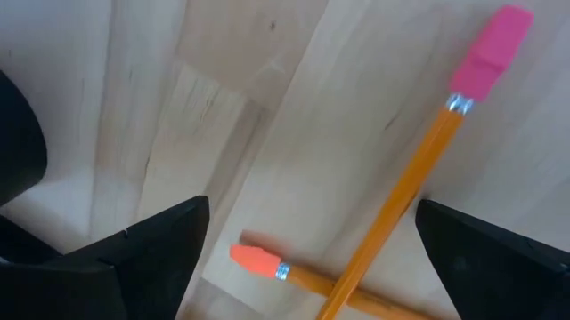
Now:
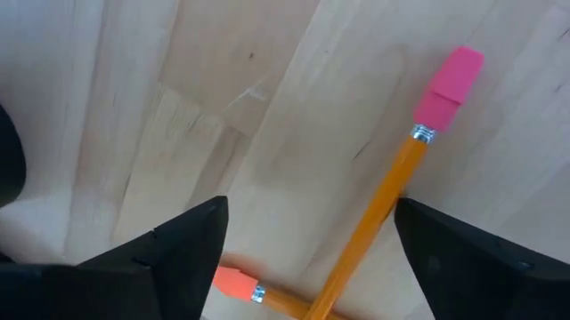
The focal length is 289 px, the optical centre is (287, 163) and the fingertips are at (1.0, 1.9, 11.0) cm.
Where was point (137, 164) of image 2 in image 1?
[156, 143]
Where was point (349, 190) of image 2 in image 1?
[374, 171]
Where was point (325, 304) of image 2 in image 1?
[350, 280]
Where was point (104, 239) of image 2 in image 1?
[127, 219]
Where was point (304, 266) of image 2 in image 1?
[327, 243]
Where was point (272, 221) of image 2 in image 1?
[294, 201]
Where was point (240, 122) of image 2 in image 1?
[263, 96]
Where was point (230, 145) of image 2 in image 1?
[251, 124]
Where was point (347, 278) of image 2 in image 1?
[373, 257]
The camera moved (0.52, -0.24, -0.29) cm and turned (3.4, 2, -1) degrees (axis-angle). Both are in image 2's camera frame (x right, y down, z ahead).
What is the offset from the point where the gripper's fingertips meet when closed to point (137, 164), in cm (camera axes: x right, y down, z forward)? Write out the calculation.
Same point in image 1: (156, 143)
Lens distortion: small
Corrected for the turn = (156, 143) rotated by (-3.4, -2, 1) degrees = (144, 158)
Shift in x = 144 − 137 = 7 px, too small to triangulate
Depth by eye ≈ 13.3 cm
Right of the camera = (x − centre x) × depth ÷ focal length = (137 − 287) × 13.3 ÷ 289 = -6.9 cm
Down from the camera = (y − centre y) × depth ÷ focal length = (164 − 163) × 13.3 ÷ 289 = 0.0 cm
From the fingertips = (right, down, depth) − fingertips = (-6.9, 0.0, 13.3) − (1.0, 1.9, 11.0) = (-7.9, -1.9, 2.3) cm
Is that point where the fingertips would close? no
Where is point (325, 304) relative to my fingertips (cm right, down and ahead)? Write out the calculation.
Same point in image 1: (350, 280)
Lens distortion: small
Corrected for the turn = (350, 280) rotated by (-3.4, -2, 1) degrees = (339, 301)
Shift in x = 339 − 325 = 14 px
Pixels from centre = 339 − 287 = 52 px
Depth = (focal length × move right − pixels from centre × move ahead) ÷ shift = (289 × 0.52 − 52 × (-0.29)) ÷ 14 = (150.28 − (-15.08)) ÷ 14 = 165.36 ÷ 14 = 11.8 cm
Right of the camera = (x − centre x) × depth ÷ focal length = (325 − 287) × 11.8 ÷ 289 = 1.6 cm
Down from the camera = (y − centre y) × depth ÷ focal length = (304 − 163) × 11.8 ÷ 289 = 5.8 cm
From the fingertips = (right, down, depth) − fingertips = (1.6, 5.8, 11.8) − (1.0, 1.9, 11.0) = (0.6, 3.9, 0.8) cm
Is that point where the fingertips would close? no
